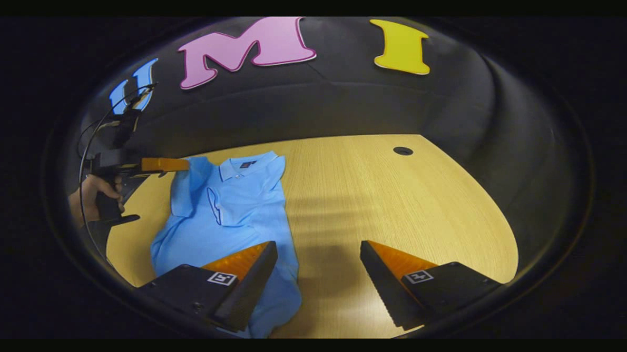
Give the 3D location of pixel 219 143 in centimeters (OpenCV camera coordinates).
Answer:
(-36.6, -15.1, 53.2)

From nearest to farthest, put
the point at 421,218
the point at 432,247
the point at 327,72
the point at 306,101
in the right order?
the point at 432,247 < the point at 421,218 < the point at 327,72 < the point at 306,101

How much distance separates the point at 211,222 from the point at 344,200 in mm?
277

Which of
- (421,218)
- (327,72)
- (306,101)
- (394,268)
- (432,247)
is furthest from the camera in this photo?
(306,101)

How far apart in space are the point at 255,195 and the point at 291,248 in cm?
15.6

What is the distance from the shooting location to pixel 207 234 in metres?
0.239

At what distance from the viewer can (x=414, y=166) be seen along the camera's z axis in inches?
13.30

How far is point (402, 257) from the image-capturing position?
94 mm

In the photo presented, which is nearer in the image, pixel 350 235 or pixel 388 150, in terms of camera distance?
pixel 350 235

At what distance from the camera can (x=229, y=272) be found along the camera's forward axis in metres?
0.074

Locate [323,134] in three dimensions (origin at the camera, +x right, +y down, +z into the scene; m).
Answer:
(0.033, -0.162, 0.528)

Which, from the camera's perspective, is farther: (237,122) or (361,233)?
(237,122)

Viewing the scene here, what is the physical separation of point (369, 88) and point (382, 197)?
13.53 inches

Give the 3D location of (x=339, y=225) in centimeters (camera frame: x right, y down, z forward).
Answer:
(4.0, 8.8, 23.8)

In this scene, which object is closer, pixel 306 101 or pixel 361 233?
pixel 361 233

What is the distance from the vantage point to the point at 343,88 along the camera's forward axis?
37.1 centimetres

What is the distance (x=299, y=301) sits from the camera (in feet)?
0.441

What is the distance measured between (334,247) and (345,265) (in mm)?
38

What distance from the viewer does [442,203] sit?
0.229 meters

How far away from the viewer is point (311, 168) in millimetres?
379

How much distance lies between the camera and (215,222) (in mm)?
263

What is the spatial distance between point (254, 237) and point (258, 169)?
0.213m

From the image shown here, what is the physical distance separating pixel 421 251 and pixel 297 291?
189 millimetres
